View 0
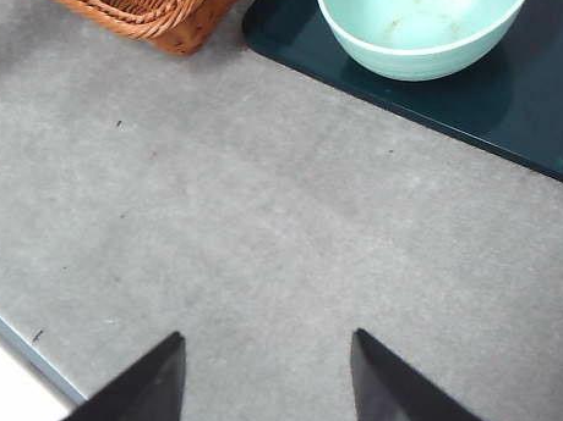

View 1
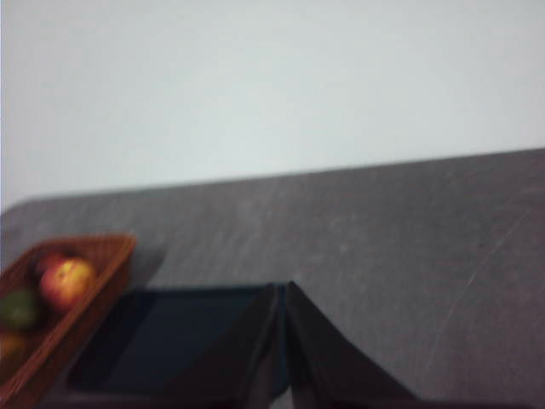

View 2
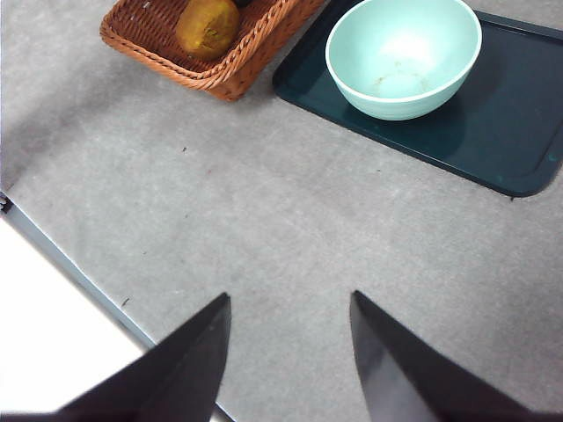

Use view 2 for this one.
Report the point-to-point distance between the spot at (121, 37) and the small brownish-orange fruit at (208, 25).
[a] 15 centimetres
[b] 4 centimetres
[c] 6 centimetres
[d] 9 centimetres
[d] 9 centimetres

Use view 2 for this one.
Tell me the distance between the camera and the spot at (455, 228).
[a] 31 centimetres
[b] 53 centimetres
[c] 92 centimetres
[a] 31 centimetres

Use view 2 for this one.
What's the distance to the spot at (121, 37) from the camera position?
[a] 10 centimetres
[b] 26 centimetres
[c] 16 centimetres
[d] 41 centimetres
[d] 41 centimetres

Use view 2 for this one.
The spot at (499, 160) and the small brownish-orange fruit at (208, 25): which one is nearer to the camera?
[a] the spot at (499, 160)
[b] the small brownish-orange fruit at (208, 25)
[a] the spot at (499, 160)

